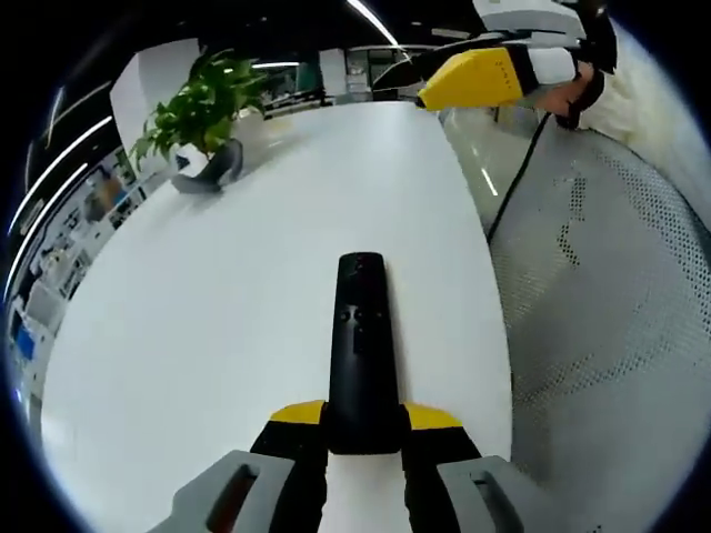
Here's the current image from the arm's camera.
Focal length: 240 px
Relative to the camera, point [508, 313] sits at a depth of 17.5 cm.
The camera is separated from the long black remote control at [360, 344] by 12.3 cm.
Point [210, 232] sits 28.8 cm from the camera.
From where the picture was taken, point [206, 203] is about 36.5 cm away.
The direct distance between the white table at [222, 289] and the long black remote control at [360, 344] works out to 17.2 cm.
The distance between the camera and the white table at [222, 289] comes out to 21.1 cm.
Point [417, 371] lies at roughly 14.5 cm from the camera.
